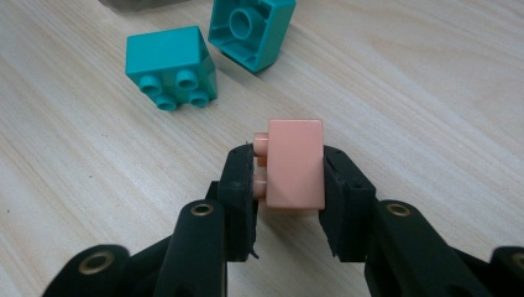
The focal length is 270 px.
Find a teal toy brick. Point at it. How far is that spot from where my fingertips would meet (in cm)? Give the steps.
Where the fingertips would meet: at (282, 164), depth ≈ 11.2 cm
Teal toy brick: at (169, 64), depth ≈ 10.9 cm
Forward = object depth − fingertip depth = 10.9 − 11.2 = -0.3 cm
Right of the fingertips ≈ -4.6 cm
Down from the fingertips ≈ -4.1 cm
Distance = √(forward² + right² + down²) = √((-0.3)² + (-4.6)² + (-4.1)²) = 6.2 cm
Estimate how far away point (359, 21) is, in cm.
14.6
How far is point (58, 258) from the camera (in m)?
0.121
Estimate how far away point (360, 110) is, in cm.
13.0
